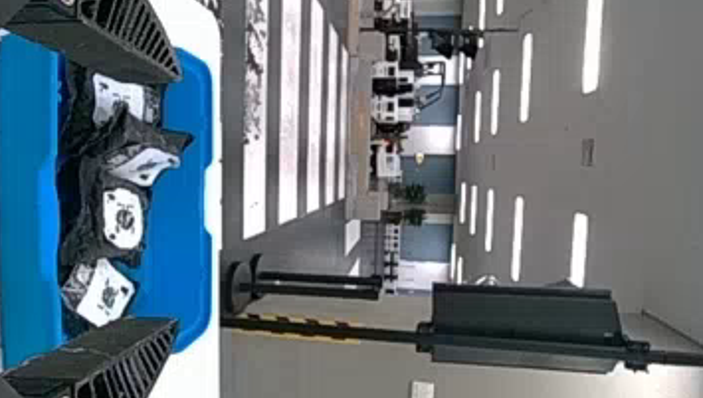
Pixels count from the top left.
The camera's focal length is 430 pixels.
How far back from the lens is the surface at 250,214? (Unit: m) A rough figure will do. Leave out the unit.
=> 2.9
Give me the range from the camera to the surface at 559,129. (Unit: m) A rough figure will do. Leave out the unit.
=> 5.0
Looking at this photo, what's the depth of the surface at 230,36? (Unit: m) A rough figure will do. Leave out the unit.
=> 2.4
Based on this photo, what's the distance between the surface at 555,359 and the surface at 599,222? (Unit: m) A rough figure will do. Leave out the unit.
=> 2.6
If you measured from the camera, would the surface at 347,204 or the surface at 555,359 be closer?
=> surface at 555,359
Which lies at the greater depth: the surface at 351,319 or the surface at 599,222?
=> surface at 599,222
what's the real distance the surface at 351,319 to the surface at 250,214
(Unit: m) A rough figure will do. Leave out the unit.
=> 1.0
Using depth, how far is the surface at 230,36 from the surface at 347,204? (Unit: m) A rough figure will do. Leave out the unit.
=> 4.8
